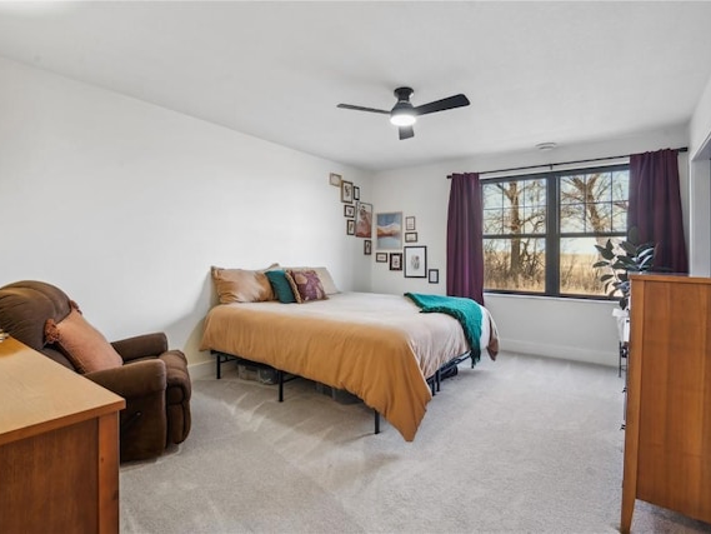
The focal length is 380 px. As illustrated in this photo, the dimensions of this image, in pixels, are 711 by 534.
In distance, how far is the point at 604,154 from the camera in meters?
4.19

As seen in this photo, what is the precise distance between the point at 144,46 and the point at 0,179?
4.20ft

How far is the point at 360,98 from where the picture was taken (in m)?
3.01

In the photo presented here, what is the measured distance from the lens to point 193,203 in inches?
139

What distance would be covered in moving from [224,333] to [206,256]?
80cm

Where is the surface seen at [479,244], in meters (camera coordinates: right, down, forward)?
(1.55, -0.28, 4.81)

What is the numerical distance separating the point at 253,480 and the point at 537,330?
3.78 metres

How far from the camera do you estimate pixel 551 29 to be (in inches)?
84.6

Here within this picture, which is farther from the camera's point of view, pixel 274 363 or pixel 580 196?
pixel 580 196

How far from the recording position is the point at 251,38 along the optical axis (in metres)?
2.21

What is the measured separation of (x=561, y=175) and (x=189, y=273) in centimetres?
423

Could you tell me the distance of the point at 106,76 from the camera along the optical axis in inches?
106

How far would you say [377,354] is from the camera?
243 cm

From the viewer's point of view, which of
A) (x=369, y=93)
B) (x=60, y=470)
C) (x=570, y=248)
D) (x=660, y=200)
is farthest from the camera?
(x=570, y=248)

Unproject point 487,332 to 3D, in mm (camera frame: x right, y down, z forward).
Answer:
(1265, 623, 3670)

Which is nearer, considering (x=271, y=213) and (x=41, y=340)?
(x=41, y=340)

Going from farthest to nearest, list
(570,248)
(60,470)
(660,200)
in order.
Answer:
(570,248), (660,200), (60,470)

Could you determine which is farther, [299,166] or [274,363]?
[299,166]

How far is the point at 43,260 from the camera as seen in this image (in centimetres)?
259

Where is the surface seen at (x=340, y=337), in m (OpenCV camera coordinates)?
(-0.11, 0.49, 2.65)

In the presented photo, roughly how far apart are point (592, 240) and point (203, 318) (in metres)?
4.29

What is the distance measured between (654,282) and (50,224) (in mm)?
3564

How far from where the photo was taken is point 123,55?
7.89 feet
